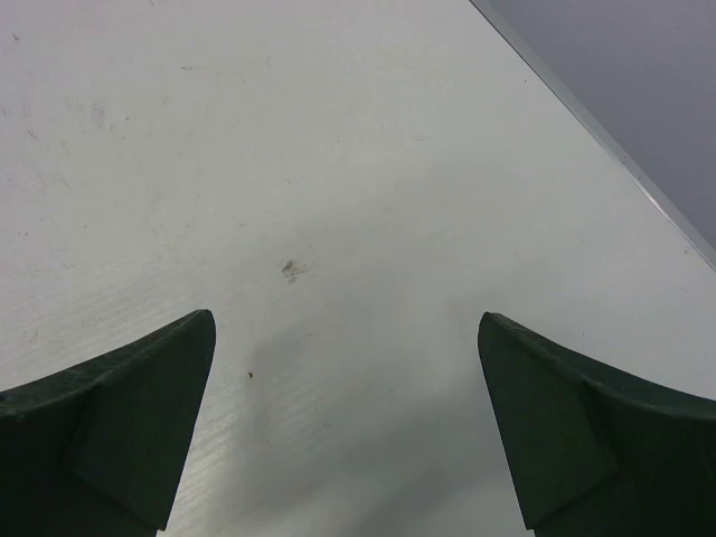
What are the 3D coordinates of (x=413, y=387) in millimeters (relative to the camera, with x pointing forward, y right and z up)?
(187, 23, -51)

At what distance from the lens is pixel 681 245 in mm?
224

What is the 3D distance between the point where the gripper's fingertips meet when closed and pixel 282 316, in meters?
0.056

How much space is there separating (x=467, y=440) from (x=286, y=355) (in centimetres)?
8.3

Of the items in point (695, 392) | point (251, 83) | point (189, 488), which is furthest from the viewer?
point (251, 83)

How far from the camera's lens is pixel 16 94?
0.235 metres

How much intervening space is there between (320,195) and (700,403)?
0.578 feet

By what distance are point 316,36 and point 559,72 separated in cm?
16.3

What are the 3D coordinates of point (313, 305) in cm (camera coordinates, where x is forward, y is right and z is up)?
(19.8, -2.0, -1.7)

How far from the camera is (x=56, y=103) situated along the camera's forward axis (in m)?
0.234

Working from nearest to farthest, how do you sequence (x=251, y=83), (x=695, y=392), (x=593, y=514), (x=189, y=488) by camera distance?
(x=593, y=514) → (x=189, y=488) → (x=695, y=392) → (x=251, y=83)

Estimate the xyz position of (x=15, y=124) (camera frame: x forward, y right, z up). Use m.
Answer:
(0.228, -0.182, 0.075)

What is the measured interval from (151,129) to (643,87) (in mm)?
277

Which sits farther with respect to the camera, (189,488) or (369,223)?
(369,223)

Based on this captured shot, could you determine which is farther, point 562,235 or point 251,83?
point 251,83

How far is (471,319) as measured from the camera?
200 millimetres

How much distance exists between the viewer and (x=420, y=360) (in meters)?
0.191

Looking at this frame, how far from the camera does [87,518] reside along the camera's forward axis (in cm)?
7.8

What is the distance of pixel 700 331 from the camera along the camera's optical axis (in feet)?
0.674

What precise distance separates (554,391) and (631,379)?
15 millimetres

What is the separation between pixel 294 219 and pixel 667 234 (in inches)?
7.52

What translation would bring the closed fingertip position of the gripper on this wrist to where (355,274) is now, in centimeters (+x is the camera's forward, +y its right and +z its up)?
(5.6, 0.1, 1.5)

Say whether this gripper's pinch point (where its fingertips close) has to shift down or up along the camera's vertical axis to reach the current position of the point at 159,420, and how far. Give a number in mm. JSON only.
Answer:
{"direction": "down", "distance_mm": 18}

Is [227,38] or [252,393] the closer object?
[252,393]

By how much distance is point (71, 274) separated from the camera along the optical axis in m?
0.197

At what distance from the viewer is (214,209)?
0.214 meters

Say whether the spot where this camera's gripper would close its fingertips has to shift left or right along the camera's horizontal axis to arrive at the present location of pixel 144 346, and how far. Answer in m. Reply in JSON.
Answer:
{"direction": "left", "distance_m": 0.049}
